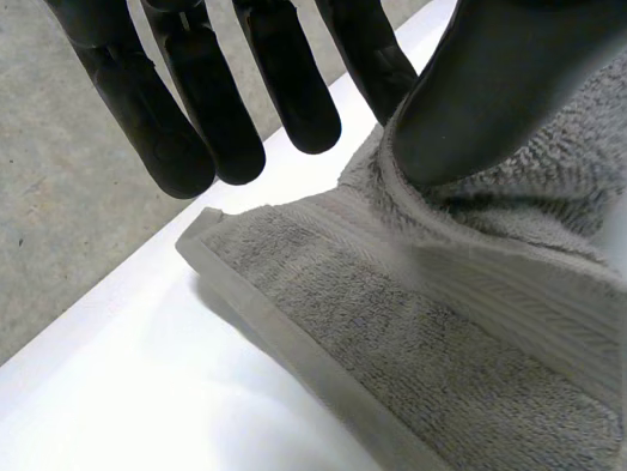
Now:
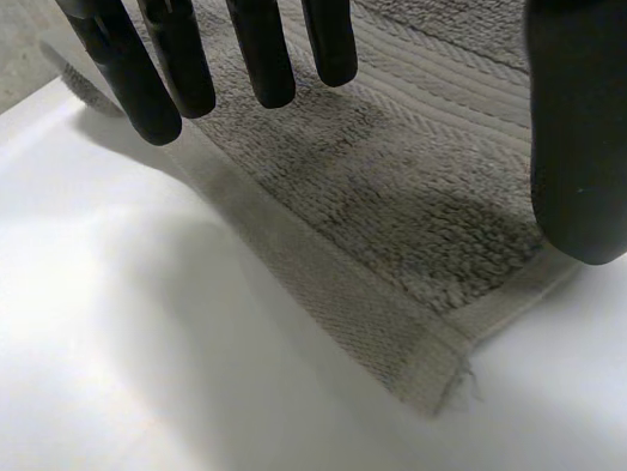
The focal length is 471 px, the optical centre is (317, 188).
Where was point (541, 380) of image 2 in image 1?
out of view
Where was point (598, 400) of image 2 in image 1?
out of view
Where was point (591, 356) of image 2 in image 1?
out of view
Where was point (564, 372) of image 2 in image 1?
out of view
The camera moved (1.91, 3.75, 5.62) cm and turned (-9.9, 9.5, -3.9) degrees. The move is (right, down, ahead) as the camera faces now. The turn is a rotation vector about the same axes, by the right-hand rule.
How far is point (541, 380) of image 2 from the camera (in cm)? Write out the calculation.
Same point in image 1: out of view, so can't triangulate
Estimated depth ≈ 14.5 cm
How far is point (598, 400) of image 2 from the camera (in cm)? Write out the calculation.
Same point in image 1: out of view, so can't triangulate
Estimated depth ≈ 13.7 cm
